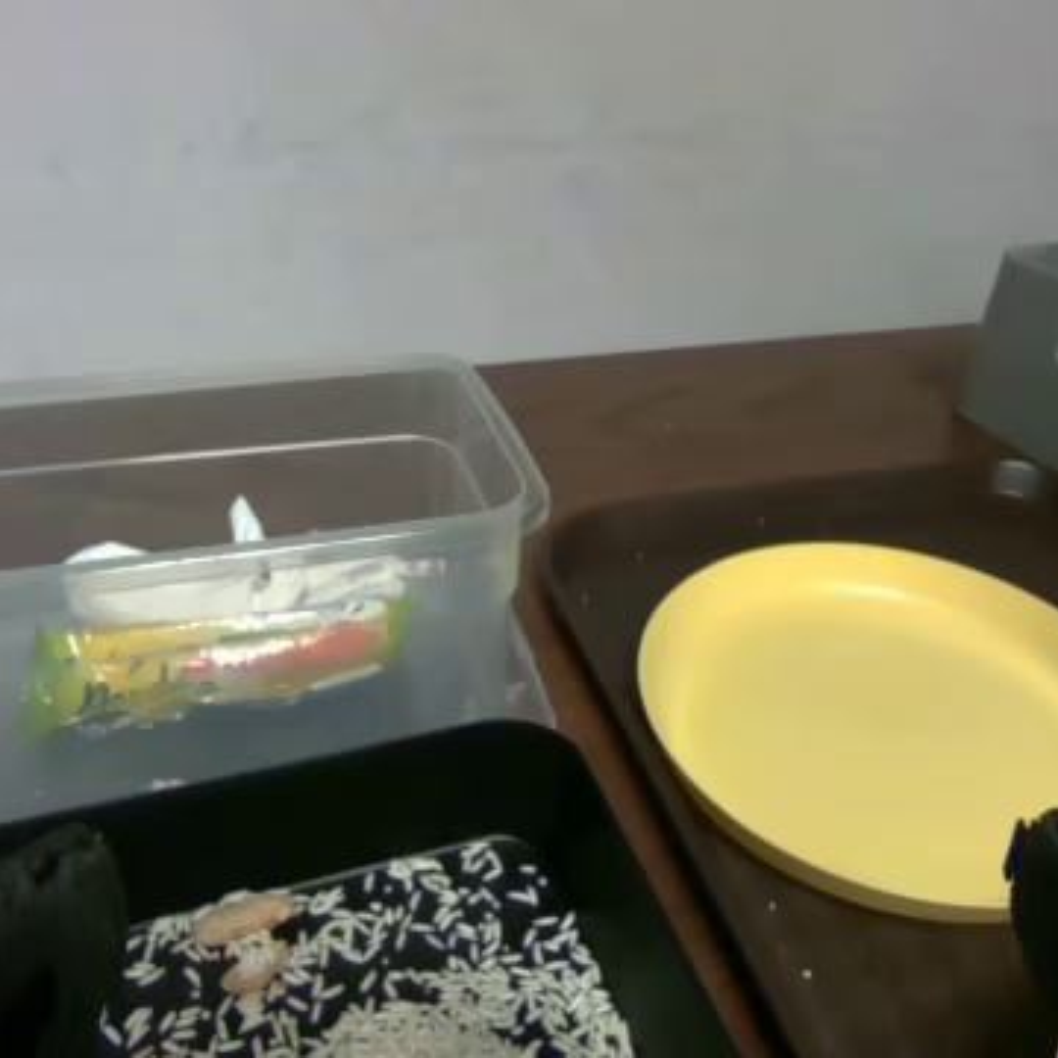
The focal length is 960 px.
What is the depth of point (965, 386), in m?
0.601
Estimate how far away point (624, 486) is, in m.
0.499
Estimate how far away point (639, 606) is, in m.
0.405
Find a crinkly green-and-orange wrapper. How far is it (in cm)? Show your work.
Pixel: (124, 674)
Endpoints: (28, 682), (391, 653)
Size in the image = √((391 − 28)² + (682 − 653)²) = 364 px
Real size ≈ 9.6 cm
Distance from the camera = focal length × real size ÷ size in the image = 960 × 9.6 ÷ 364 = 25.3 cm
